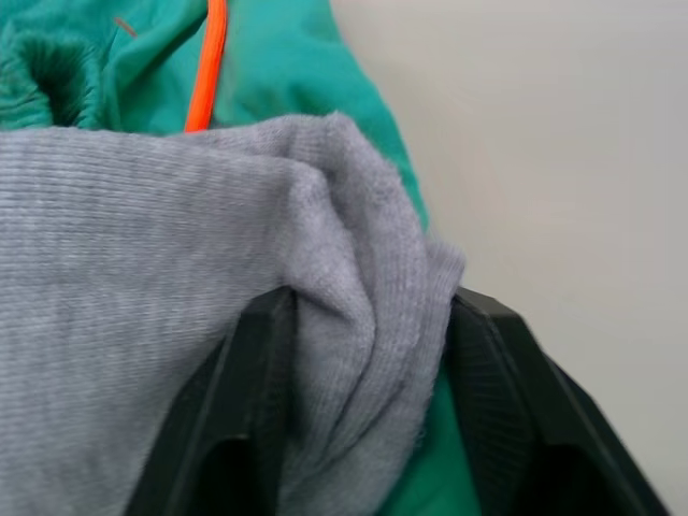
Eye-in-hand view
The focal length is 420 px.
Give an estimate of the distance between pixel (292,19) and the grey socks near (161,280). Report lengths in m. 0.076
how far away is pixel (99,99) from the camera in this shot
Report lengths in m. 0.116
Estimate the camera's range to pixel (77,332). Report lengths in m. 0.071
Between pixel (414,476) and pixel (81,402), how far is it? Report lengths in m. 0.064
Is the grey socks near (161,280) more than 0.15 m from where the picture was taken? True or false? false
